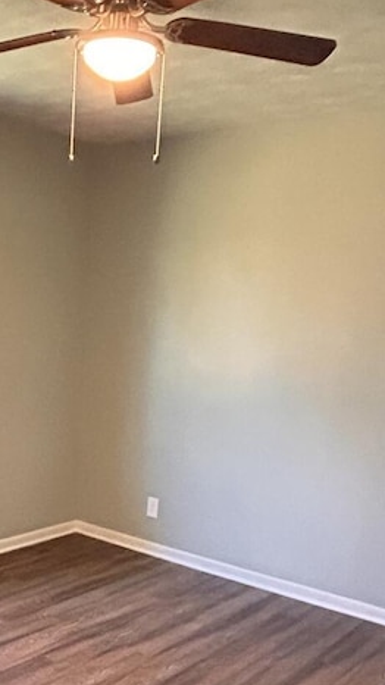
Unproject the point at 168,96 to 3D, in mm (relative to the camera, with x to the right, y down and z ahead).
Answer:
(-136, -1032, 3704)

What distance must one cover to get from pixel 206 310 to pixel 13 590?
1873 mm

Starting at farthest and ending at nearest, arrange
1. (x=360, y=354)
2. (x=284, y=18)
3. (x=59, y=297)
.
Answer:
(x=59, y=297), (x=360, y=354), (x=284, y=18)

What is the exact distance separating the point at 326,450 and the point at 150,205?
1734 mm

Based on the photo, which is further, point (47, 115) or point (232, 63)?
point (47, 115)

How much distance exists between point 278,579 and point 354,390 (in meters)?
1.09

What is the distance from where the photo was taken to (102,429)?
188 inches

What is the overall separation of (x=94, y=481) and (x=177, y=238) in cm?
155

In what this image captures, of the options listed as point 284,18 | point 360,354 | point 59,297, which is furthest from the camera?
point 59,297

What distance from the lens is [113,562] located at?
429cm

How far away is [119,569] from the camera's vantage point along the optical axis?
417 centimetres

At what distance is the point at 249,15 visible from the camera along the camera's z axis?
9.21 ft

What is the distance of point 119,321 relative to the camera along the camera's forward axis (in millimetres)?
4712

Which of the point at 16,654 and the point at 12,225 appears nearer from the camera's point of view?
the point at 16,654

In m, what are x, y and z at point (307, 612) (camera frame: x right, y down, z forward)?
(0.61, 1.39, 3.77)

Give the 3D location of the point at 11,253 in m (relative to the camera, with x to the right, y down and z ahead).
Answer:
(-1.02, -0.47, 4.32)

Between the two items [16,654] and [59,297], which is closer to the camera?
[16,654]

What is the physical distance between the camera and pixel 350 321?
3.94 meters

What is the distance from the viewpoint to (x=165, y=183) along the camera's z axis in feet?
14.9

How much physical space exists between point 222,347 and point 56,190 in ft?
4.40

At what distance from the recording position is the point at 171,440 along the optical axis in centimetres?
447

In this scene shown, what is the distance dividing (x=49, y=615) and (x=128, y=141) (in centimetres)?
270

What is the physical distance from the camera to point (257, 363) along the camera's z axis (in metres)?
4.19
